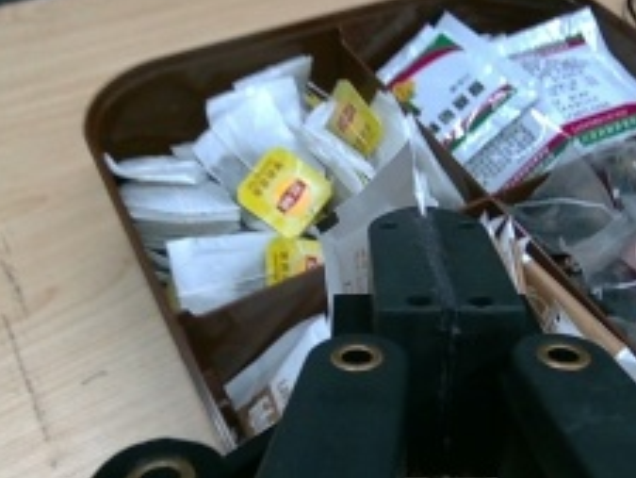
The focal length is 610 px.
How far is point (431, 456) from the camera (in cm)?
8.9
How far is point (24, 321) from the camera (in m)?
0.251
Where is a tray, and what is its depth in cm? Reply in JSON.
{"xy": [148, 108], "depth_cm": 26.1}
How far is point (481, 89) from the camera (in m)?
0.280
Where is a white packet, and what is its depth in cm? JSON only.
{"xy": [219, 264], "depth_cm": 21.7}
